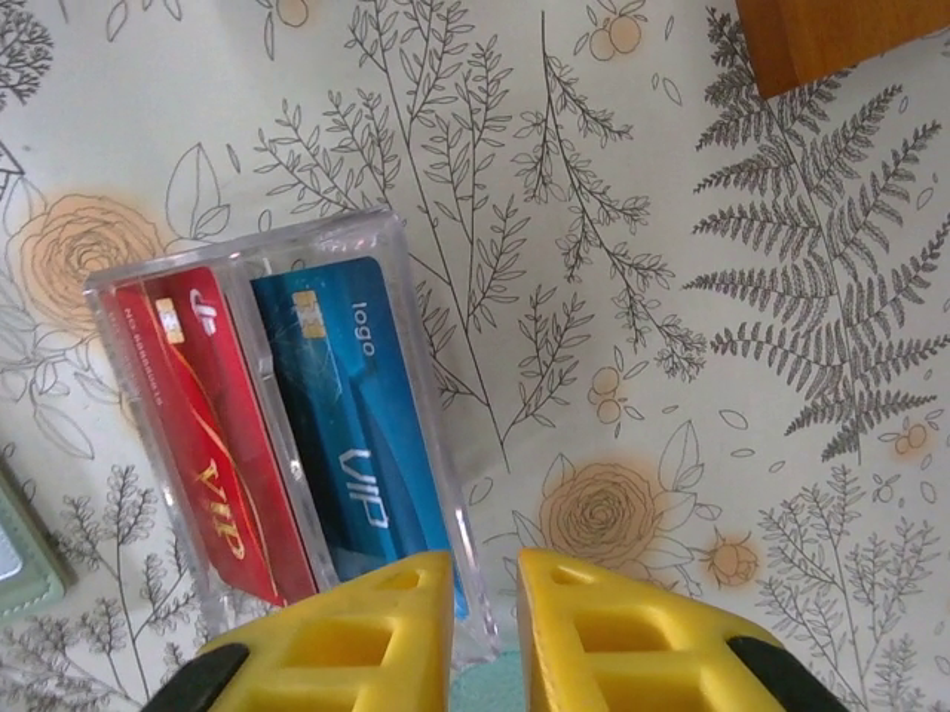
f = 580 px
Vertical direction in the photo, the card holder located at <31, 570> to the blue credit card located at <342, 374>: up.
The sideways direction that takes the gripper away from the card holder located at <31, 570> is right.
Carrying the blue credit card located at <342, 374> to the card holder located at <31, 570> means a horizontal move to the left in the frame.
